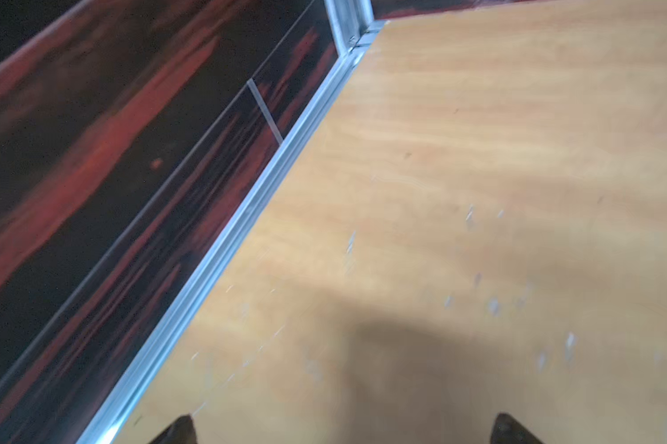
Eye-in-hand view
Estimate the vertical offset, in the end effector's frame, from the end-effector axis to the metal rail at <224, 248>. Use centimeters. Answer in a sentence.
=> In the gripper frame, the vertical correction needed to align with the metal rail at <224, 248> is 2.9 cm down.
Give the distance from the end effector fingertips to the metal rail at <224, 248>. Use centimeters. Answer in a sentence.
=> The gap between the jaw tips and the metal rail at <224, 248> is about 22.1 cm.
